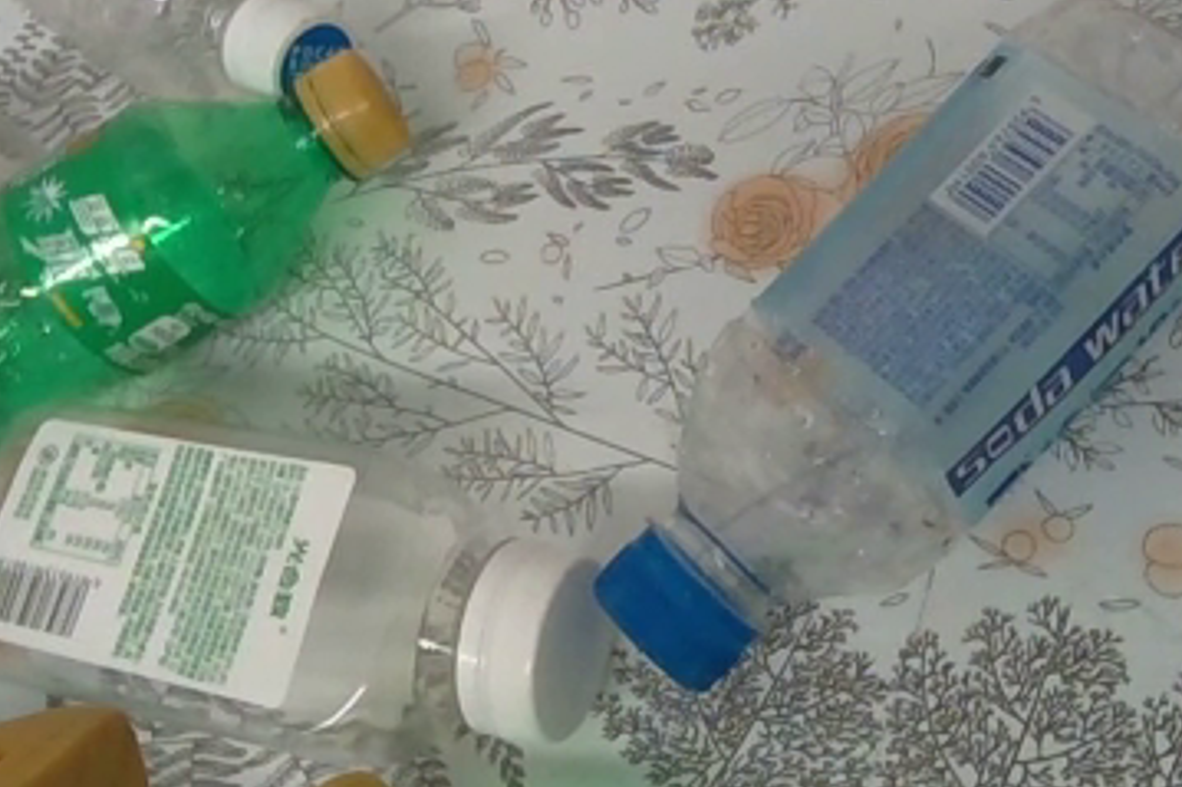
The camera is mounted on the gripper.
Query: Would moving the blue cap near <653, 594> rightward in the camera view bring it horizontally closer to the green bottle near <169, 218>?
Result: No.
Query: Suppose the left side of the image were blacked out. Would the green bottle near <169, 218> be hidden?
Result: Yes.
